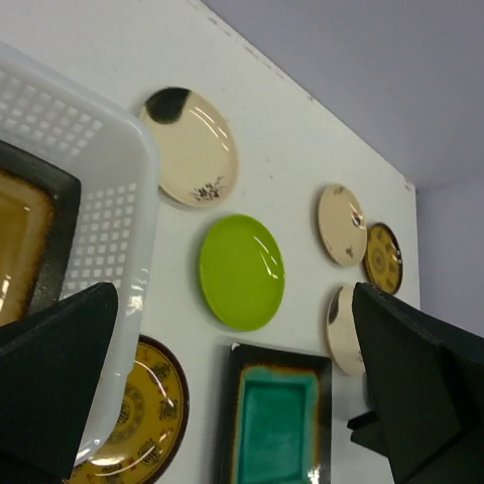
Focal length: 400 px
Q: fingertips—the green plate at column 240, row 259 distance? [mm]
A: around 365 millimetres
Q: how far left or right do the fingers have to go to be in line with the teal square plate at column 276, row 428
[mm]
A: 42 millimetres to the right
Q: Along the gripper's pointing direction, how far is the fingertip plane from the teal square plate at column 276, row 428? [mm]
A: around 58 millimetres
